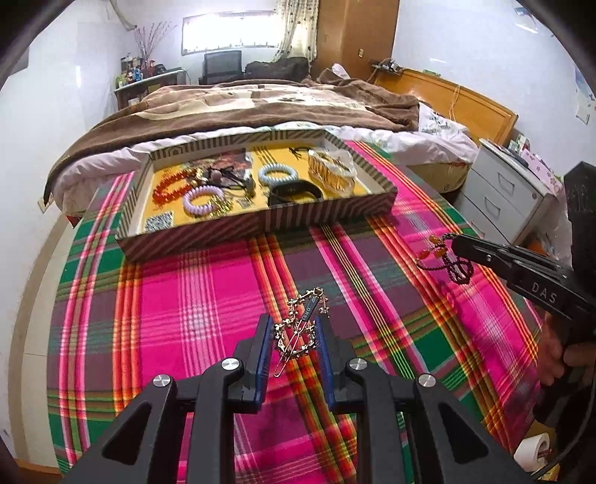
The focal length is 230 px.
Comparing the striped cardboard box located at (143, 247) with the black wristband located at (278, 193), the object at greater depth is the black wristband.
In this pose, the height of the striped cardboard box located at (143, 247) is 3.0 cm.
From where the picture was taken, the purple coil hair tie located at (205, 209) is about 24.0 cm away.
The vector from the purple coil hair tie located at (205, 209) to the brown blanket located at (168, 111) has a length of 81.9 cm.
